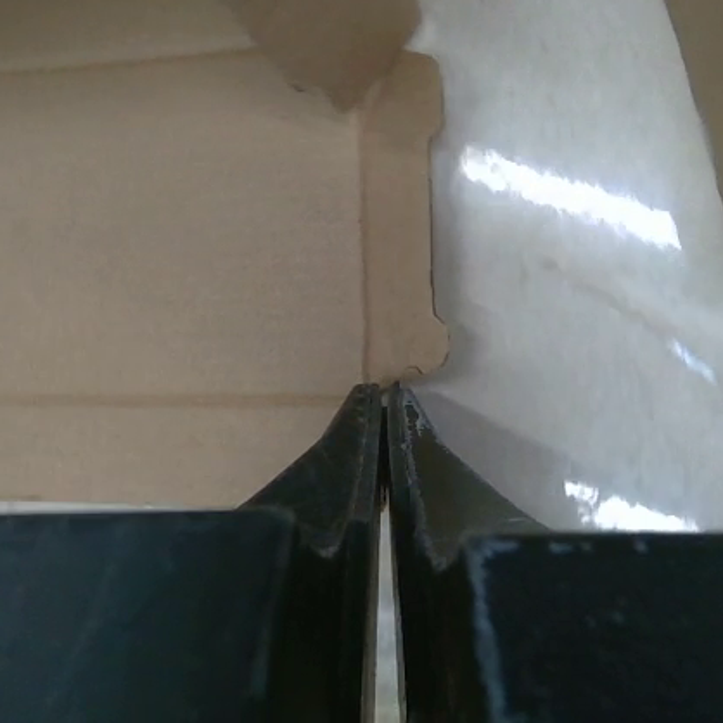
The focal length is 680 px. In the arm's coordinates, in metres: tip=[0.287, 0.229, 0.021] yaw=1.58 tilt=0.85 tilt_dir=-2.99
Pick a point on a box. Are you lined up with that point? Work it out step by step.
Box: pixel (128, 256)
Going straight down, the gripper lands at: (389, 395)
Gap right in the picture ≈ -0.063 m
Gap up in the picture ≈ 0.032 m
Picture right, in the arm's axes = (cos(yaw), sin(yaw)) = (cos(1.58), sin(1.58)) = (-0.009, 1.000)
Picture up, in the arm's axes = (-sin(yaw), cos(yaw)) = (-1.000, -0.009)
Move = gap right * picture right + gap up * picture up = -0.063 * (-0.009, 1.000) + 0.032 * (-1.000, -0.009) = (-0.031, -0.063) m
New position = tip + move = (0.287, 0.229) + (-0.031, -0.063) = (0.256, 0.166) m
Distance to move = sqrt((-0.031)^2 + (-0.063)^2) = 0.070 m
Lined up (within 0.02 m)? 0.070 >= 0.02, so no
